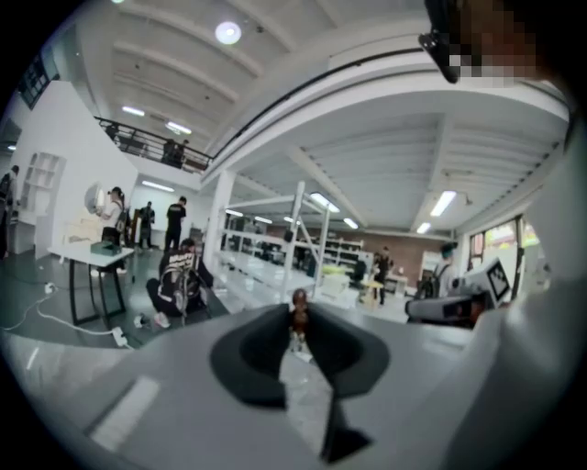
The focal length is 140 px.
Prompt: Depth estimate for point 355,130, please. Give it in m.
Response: 1.41

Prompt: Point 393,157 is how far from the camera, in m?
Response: 1.64

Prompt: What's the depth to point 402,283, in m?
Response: 4.40

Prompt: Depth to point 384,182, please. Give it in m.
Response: 2.36

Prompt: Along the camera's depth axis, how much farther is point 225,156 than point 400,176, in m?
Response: 0.46

